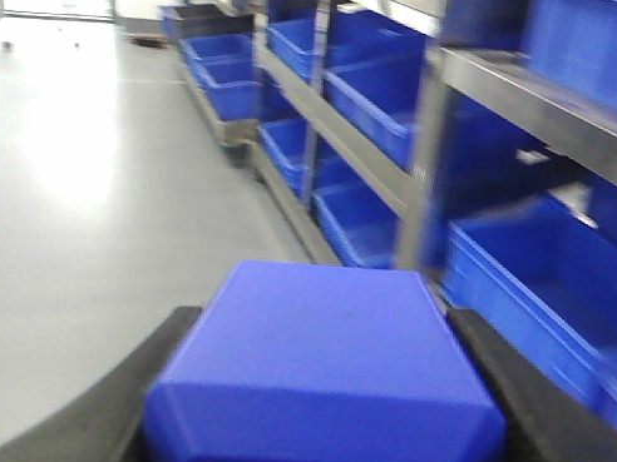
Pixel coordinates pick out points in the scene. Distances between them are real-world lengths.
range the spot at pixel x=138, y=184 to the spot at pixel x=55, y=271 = 0.67 metres
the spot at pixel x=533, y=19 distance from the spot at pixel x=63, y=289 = 1.50 metres
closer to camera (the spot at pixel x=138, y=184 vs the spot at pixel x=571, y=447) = The spot at pixel x=571, y=447
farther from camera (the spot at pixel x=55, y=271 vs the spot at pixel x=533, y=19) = The spot at pixel x=55, y=271
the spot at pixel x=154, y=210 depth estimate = 2.37 metres
